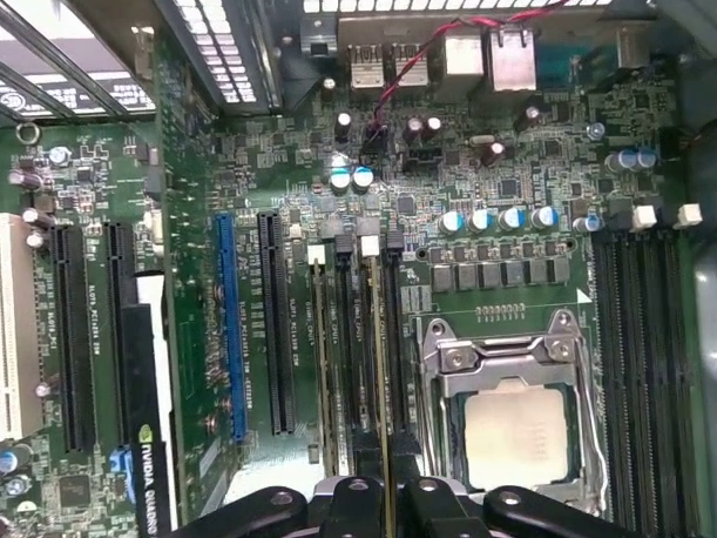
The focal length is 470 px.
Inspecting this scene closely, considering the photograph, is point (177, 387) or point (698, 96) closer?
point (177, 387)

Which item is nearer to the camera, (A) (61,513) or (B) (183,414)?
(B) (183,414)

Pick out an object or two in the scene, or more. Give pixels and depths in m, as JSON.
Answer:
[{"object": "processor socket", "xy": [515, 423], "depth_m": 0.192}]

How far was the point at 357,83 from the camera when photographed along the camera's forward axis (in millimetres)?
183

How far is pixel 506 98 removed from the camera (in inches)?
7.23

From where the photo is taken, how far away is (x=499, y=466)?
19.1 centimetres

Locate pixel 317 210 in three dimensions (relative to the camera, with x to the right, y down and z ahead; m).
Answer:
(-0.017, -0.024, 0.196)

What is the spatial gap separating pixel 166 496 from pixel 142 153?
0.438 feet

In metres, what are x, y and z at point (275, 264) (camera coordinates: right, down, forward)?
(-0.034, -0.002, 0.188)

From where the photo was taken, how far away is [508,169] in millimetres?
203

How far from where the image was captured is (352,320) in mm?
194

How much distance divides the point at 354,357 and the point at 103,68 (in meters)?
0.138

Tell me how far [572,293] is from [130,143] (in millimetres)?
198

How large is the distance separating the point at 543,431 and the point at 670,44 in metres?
0.174

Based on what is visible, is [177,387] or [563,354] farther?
[563,354]

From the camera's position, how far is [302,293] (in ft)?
0.637

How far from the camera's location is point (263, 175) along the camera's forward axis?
0.195 meters

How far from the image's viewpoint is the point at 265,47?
146mm
